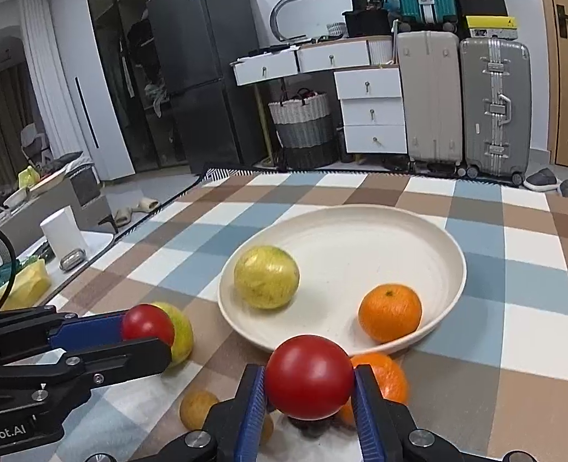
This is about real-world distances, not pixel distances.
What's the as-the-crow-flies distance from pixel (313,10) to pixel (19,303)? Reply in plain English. I get 251.6 cm.
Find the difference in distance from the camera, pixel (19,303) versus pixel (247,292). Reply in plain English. Depth difference is 29.6 cm.
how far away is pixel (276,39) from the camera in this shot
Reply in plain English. Roughly 236.1 cm from the viewpoint.
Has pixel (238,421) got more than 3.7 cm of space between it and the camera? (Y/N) Y.
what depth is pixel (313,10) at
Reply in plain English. That's 213.0 cm.
